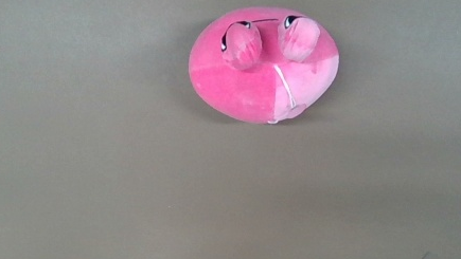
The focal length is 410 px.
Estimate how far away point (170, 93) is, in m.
0.624
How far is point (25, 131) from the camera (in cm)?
64.6
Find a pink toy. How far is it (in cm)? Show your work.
Pixel: (264, 61)
Opposite edges: (189, 65), (337, 65)
Size in pixels = 337 - 189 = 148 px
Real size ≈ 18.4 cm
Distance from the camera = focal length × real size / size in pixels = 410 × 18.4 / 148 = 51.0 cm
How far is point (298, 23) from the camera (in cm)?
41.9
